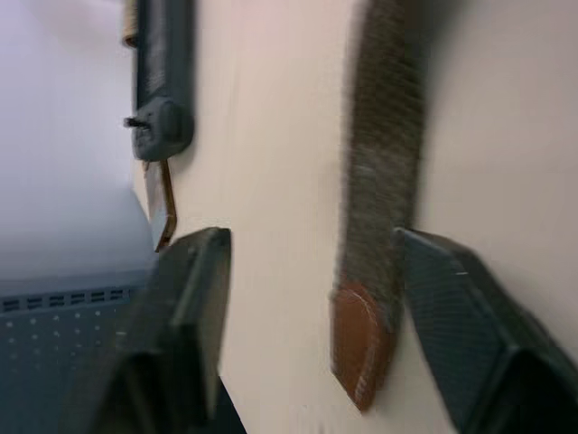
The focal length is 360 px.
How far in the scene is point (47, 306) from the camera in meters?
0.54

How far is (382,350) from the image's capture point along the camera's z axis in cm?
10.3

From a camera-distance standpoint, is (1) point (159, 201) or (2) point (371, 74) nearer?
(2) point (371, 74)

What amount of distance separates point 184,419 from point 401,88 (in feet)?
0.31

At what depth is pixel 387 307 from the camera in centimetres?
10.3

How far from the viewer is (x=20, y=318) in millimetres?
523

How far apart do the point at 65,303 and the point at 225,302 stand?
587 millimetres

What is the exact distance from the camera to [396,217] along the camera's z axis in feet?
0.34

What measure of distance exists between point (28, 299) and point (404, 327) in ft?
2.00

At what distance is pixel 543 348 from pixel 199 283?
5.9cm

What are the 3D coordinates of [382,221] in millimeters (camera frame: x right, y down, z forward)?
(29, 2, 106)

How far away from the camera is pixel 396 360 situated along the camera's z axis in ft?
0.34

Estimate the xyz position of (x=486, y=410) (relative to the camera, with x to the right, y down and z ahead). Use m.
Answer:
(0.035, 0.034, 0.061)

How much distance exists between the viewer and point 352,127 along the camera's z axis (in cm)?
10.8

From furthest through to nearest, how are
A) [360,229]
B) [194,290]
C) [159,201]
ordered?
[159,201] → [360,229] → [194,290]

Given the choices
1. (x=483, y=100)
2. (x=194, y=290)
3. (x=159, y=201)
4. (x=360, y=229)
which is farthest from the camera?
(x=159, y=201)

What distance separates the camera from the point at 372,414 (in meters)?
0.11

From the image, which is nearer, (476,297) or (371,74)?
(476,297)

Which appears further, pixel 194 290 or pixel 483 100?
pixel 483 100

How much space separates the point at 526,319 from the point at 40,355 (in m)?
0.67

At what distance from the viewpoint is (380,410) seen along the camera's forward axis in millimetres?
109

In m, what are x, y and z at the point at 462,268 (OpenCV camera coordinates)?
(0.034, 0.010, 0.068)
